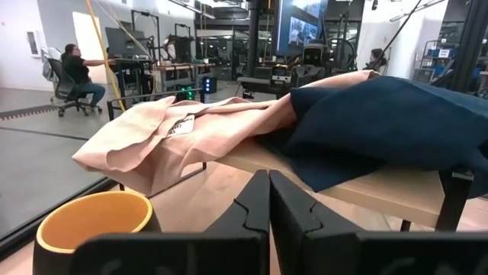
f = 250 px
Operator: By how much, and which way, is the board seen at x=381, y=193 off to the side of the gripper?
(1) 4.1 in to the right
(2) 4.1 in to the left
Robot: (1)
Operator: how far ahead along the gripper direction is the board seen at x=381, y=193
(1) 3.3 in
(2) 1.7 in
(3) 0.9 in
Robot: (1)
